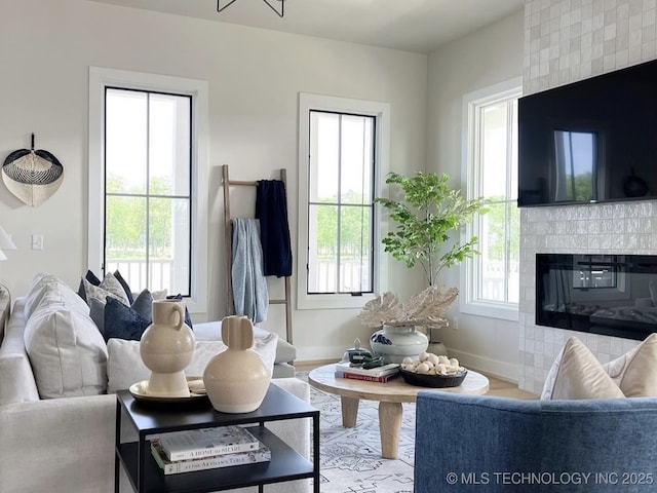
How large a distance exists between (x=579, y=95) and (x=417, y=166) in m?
2.29

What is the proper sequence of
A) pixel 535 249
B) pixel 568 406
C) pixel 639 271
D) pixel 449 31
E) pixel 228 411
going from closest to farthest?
pixel 568 406 → pixel 228 411 → pixel 639 271 → pixel 535 249 → pixel 449 31

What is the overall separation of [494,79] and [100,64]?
327 centimetres

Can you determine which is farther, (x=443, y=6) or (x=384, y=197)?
(x=384, y=197)

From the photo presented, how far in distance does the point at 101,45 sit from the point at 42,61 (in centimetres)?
46

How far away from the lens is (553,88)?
14.3 ft

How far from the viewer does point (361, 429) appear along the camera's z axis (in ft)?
12.2

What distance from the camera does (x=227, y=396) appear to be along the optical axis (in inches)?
64.5

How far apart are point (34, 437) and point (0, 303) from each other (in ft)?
7.51

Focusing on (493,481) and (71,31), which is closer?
(493,481)

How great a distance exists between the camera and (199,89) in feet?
17.5

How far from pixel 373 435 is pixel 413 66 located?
3.97m

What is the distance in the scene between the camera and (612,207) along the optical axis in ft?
13.0

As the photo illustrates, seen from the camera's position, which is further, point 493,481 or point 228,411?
point 228,411

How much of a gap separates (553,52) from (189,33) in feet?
9.62

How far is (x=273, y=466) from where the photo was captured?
168 cm

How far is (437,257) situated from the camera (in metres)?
6.14

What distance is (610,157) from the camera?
392 cm

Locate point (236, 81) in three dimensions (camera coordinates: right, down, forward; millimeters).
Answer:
(-804, -1442, 5496)

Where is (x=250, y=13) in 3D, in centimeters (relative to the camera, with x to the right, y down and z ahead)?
(-64, -193, 522)

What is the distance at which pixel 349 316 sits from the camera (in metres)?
5.98

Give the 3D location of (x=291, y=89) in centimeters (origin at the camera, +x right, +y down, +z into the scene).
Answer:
(-34, -142, 570)

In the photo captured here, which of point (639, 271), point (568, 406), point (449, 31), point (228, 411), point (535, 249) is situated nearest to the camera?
point (568, 406)
